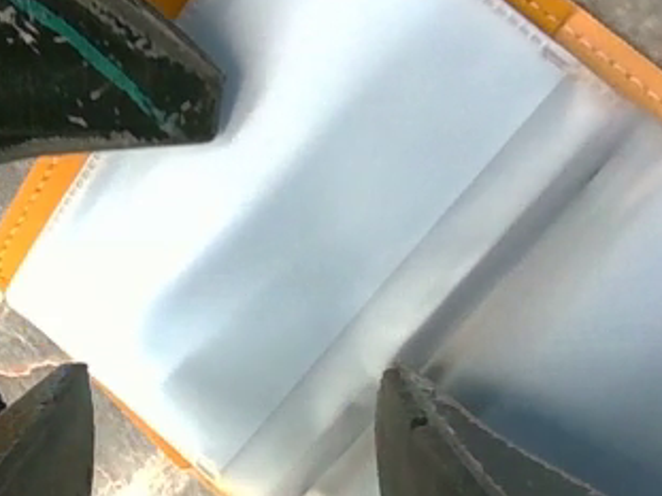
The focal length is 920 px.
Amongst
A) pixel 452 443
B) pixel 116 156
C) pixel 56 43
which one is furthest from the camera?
pixel 116 156

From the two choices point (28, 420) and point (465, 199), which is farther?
point (465, 199)

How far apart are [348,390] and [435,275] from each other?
25 millimetres

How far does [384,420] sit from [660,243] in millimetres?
48

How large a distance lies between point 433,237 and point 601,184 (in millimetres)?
26

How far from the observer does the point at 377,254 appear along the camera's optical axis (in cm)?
14.9

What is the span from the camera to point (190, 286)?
161 millimetres

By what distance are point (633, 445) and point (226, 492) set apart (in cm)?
7.1

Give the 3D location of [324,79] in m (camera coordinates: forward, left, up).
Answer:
(0.148, 0.001, 0.027)

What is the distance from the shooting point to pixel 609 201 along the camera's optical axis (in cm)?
13.5

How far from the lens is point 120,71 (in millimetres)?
134

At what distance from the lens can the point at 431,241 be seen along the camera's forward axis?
14.6 centimetres

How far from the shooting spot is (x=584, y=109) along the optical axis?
0.445ft

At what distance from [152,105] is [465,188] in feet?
0.162

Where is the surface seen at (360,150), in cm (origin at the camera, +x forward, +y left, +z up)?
(14.8, -0.4, 1.5)

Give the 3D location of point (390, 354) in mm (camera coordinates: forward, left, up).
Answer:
(151, -9, -17)

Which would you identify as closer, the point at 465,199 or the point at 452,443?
the point at 452,443

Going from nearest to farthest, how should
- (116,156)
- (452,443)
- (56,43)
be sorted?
(452,443) < (56,43) < (116,156)

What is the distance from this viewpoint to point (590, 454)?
135 millimetres

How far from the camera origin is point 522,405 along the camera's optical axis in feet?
0.459

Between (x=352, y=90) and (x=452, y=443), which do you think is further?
(x=352, y=90)

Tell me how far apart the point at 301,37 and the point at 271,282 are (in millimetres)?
40

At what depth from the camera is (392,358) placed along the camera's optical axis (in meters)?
0.150
